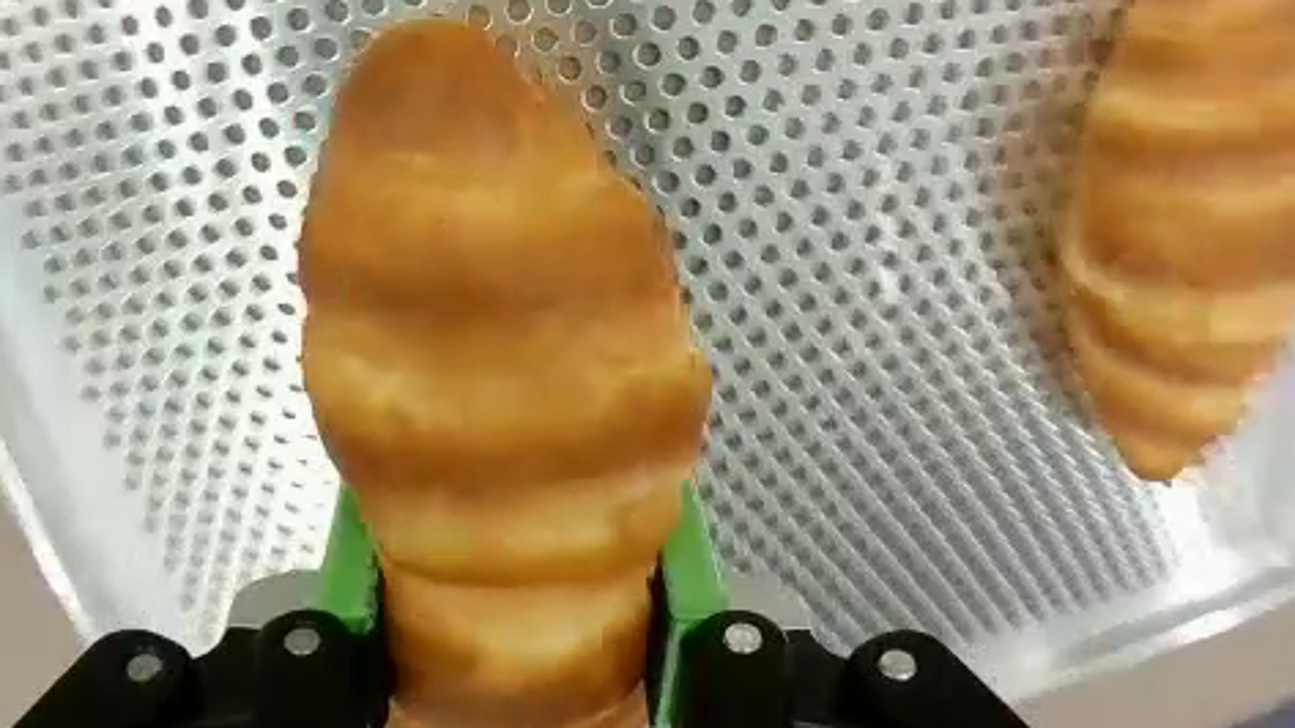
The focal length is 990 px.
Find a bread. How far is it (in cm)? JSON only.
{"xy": [505, 373], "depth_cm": 10.5}
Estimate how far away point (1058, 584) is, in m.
0.26
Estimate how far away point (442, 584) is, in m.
0.11
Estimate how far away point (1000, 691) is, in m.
0.27
